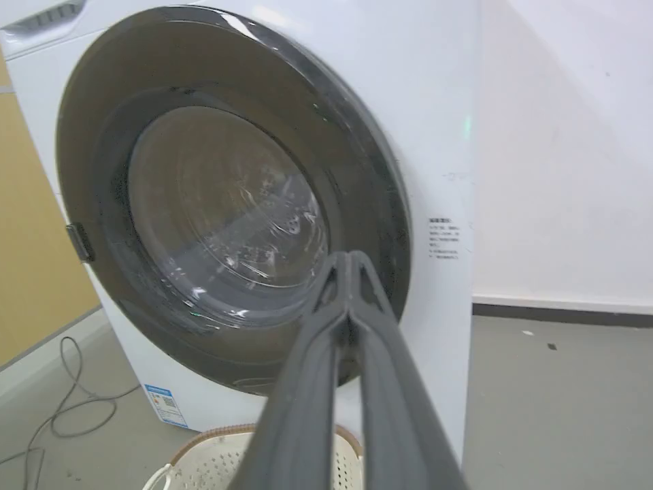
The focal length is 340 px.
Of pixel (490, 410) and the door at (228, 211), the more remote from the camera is pixel (490, 410).
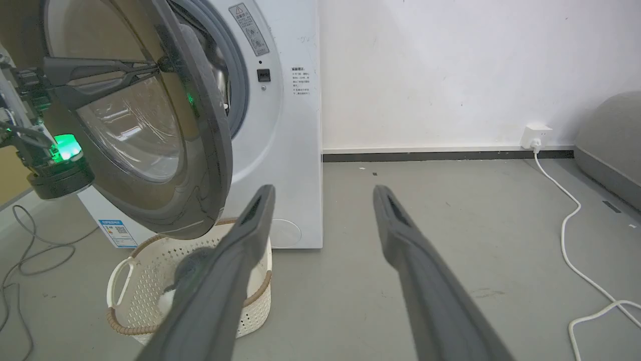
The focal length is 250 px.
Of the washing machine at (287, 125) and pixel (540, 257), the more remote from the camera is pixel (540, 257).
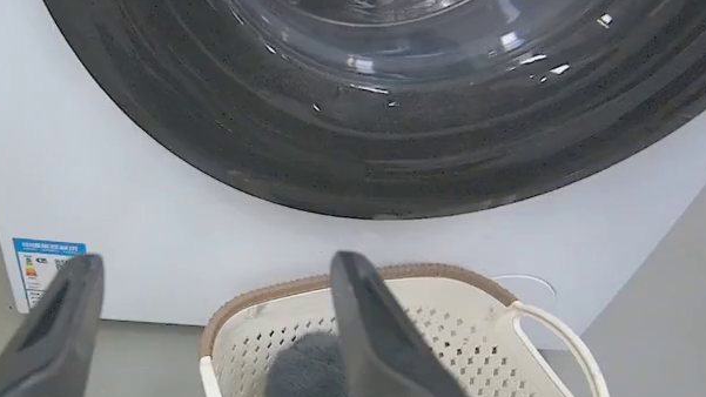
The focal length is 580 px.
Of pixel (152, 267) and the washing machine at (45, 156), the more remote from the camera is pixel (152, 267).
